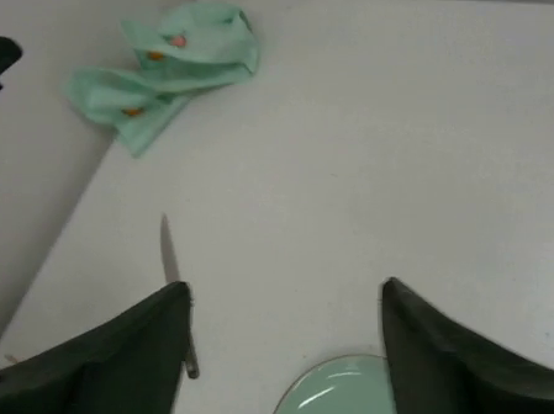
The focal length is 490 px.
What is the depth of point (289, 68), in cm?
68.4
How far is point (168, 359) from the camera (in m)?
0.126
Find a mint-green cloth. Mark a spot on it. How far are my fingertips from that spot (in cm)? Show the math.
Where the fingertips would meet: pixel (283, 289), depth ≈ 14.9 cm
Mint-green cloth: pixel (201, 47), depth ≈ 67.7 cm
Ahead = object depth - fingertip depth = 67.7 - 14.9 = 52.8 cm
Right of the fingertips ≈ -13.3 cm
Down from the fingertips ≈ -26.9 cm
Straight-line distance = sqrt(ahead^2 + right^2 + down^2) = sqrt(52.8^2 + (-13.3)^2 + (-26.9)^2) = 60.7 cm
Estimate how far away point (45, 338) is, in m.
0.687
